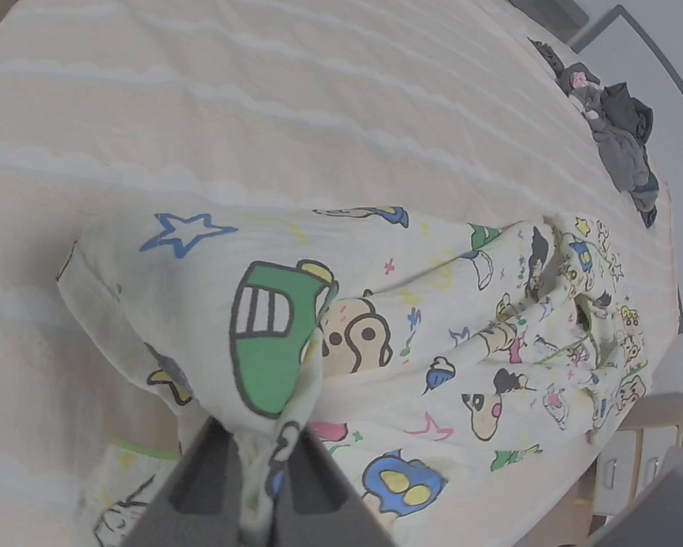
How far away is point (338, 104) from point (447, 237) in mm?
127

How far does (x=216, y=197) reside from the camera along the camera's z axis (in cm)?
14.4

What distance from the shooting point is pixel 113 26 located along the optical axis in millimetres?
135

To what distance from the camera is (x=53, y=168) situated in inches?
4.00

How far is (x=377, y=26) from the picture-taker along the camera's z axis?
29.1 centimetres

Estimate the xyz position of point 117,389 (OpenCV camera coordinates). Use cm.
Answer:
(-9.1, 5.3, 10.0)

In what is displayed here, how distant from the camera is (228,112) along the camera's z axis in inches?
6.40

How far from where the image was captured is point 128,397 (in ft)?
0.333

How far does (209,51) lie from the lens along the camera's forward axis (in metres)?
0.170

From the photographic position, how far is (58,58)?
110 mm

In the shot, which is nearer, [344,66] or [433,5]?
[344,66]

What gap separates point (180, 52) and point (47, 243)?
163mm

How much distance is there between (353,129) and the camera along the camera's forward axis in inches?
8.26

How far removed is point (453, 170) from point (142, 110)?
0.245m

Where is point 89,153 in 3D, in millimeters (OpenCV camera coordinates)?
(-131, -63, 114)

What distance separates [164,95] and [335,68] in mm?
151

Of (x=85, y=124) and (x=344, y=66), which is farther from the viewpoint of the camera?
(x=344, y=66)

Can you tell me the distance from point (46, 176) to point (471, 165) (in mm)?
329

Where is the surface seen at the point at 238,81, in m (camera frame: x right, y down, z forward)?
(-0.065, -0.134, 0.173)

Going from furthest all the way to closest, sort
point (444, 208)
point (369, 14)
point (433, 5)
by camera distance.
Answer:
1. point (433, 5)
2. point (369, 14)
3. point (444, 208)

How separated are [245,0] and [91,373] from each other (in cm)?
32.7

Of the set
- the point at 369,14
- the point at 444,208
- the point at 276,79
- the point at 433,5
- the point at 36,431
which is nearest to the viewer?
the point at 36,431
